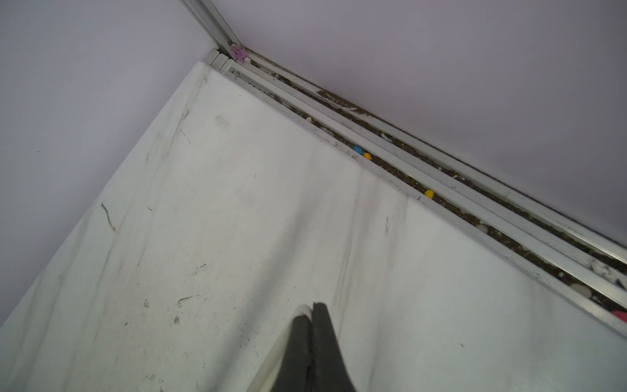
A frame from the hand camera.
[request] Can you tell if pixel column 154, row 270 is closer to the camera than pixel column 186, row 97?
[reply] Yep
[request] What is the distance between pixel column 254, row 165 and pixel column 186, row 97, measured point to point?
[reply] I get 19.1 cm.
[request] I'd like the distance from the camera to pixel column 242, row 300.
[reply] Roughly 23.3 cm from the viewpoint.
[request] Say the depth of pixel column 68, row 270.
[reply] Maybe 34.6 cm.
[request] Farther one, pixel column 165, row 73 or pixel column 90, row 331?
[reply] Pixel column 165, row 73, by depth.
